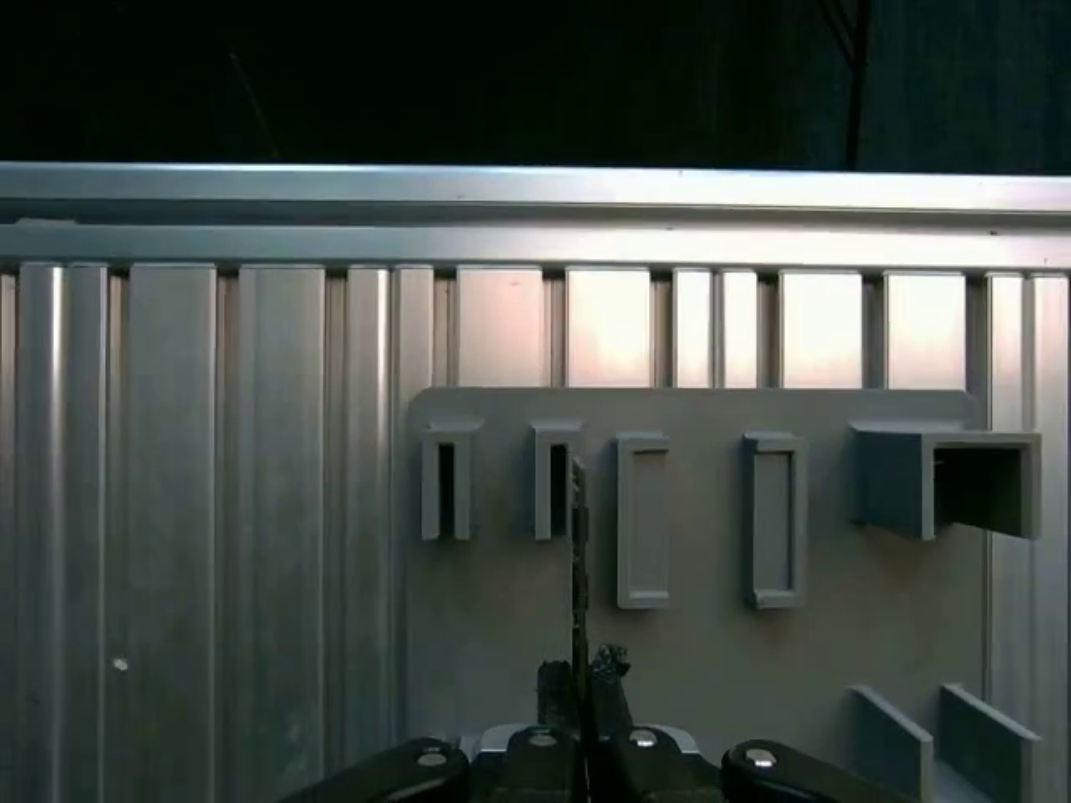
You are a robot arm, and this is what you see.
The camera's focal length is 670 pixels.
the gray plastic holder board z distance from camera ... 22.9 centimeters
